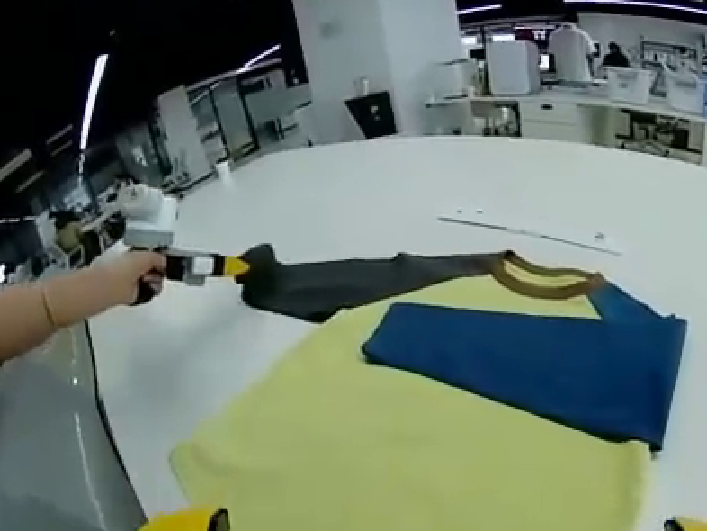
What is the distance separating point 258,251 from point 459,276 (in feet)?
0.96

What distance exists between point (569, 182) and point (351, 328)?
532 mm

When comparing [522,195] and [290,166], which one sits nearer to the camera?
[522,195]

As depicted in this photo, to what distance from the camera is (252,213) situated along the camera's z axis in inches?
38.45

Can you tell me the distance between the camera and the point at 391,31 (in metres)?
2.54

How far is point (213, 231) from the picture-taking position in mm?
959

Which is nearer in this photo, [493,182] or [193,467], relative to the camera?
[193,467]

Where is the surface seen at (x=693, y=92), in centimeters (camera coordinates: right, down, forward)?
(178.5, -115.1, 136.0)

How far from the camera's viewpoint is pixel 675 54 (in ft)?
12.00

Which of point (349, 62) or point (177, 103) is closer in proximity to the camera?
point (349, 62)

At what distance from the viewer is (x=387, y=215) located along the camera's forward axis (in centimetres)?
68.1

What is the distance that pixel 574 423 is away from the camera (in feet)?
0.73

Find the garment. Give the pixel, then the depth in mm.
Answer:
(423, 494), 219 mm

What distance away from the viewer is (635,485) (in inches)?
6.35

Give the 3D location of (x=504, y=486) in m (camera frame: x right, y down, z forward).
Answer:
(0.095, 0.145, 0.203)

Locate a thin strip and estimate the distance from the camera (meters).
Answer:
(531, 234), 0.489 meters

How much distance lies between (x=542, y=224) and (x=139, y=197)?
538mm

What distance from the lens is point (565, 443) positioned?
214mm

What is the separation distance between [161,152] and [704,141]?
21.968 ft
